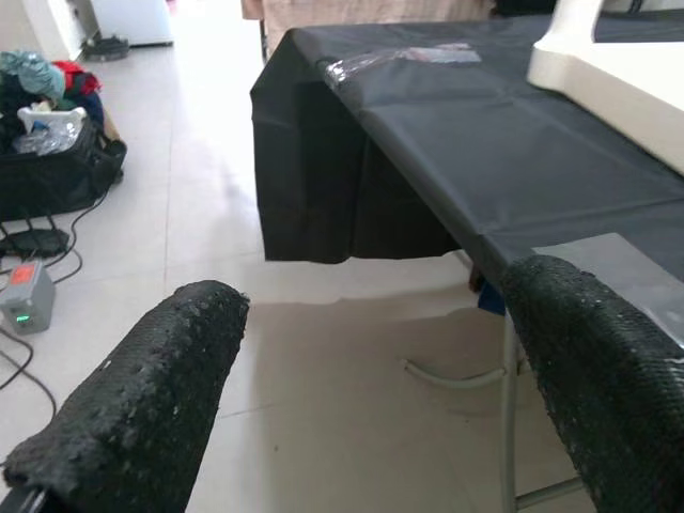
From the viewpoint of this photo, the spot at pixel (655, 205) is 258 mm away.
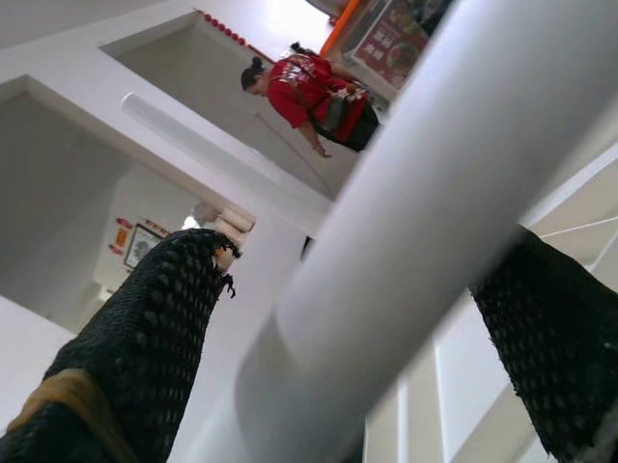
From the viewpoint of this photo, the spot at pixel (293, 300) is 76 mm away.
